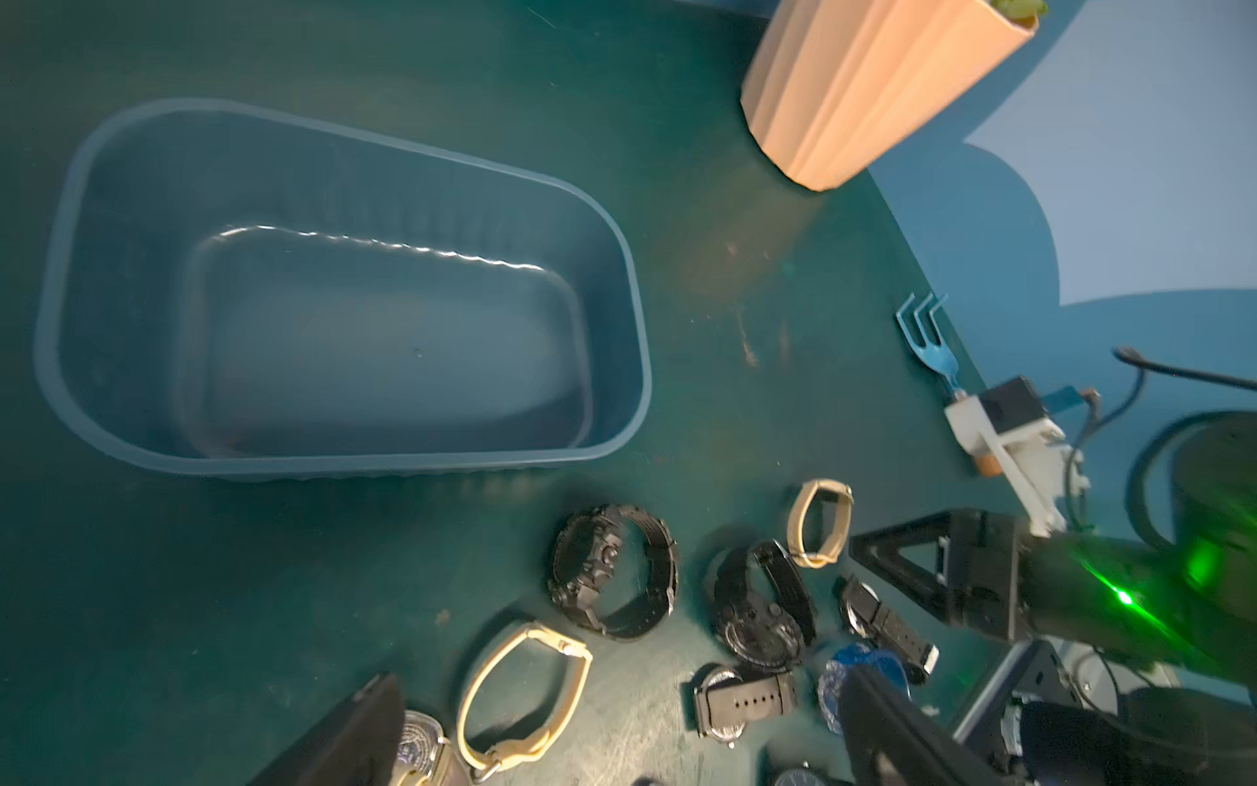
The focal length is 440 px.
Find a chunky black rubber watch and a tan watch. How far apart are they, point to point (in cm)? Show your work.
Chunky black rubber watch: at (591, 538), depth ≈ 23.7 cm
Tan watch: at (831, 489), depth ≈ 35.5 cm
Offset across the image ≈ 18.6 cm
Depth offset = 35.5 − 23.7 = 11.8 cm
Straight-line distance = √(offset across the image² + depth offset²) = √(18.6² + 11.8²) = 22.0 cm
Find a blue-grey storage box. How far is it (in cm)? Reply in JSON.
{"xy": [325, 299], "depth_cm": 24.6}
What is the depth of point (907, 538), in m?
0.296
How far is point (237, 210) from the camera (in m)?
0.216
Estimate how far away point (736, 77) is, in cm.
48.5
